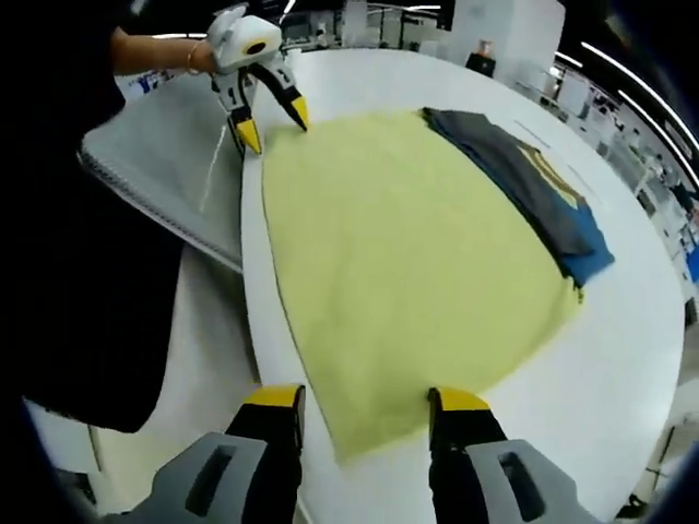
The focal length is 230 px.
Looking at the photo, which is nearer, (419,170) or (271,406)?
(271,406)

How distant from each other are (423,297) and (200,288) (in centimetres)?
17.8

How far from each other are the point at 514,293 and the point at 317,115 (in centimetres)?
35.2

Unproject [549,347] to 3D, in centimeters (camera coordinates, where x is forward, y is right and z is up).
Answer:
(12.8, 14.2, -5.1)

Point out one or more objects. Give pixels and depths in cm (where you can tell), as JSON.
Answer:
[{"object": "white table", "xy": [634, 328]}, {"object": "large yellow garment", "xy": [405, 262], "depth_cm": 16.1}, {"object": "grey mesh chair", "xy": [164, 152]}]

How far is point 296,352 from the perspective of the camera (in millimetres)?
133

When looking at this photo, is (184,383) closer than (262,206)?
Yes

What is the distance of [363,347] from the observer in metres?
0.132

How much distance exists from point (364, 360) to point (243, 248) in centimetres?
12.9

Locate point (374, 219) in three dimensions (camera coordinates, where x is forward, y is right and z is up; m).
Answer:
(0.179, 0.009, 0.048)

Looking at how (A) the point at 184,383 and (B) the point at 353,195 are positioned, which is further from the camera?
(B) the point at 353,195

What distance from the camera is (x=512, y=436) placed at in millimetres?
101

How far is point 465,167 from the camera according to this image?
22.3 cm

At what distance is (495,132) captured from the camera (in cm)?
28.0

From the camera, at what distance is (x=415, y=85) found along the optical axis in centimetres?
41.5

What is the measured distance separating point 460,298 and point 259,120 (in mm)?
402

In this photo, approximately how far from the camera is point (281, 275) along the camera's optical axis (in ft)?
0.513

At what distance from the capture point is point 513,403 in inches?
4.41
